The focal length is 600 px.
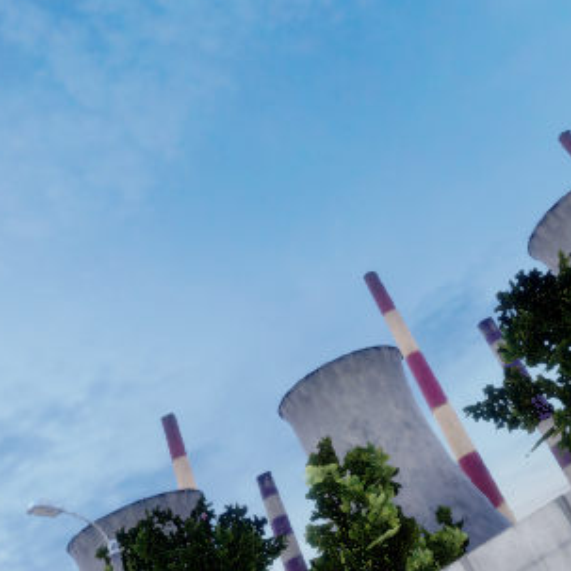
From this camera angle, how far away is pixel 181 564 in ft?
75.3

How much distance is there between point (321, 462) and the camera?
2056cm

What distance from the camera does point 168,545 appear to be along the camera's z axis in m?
24.1

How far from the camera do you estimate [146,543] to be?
23.6 m

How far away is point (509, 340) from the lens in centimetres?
1790

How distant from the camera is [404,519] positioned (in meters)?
18.5
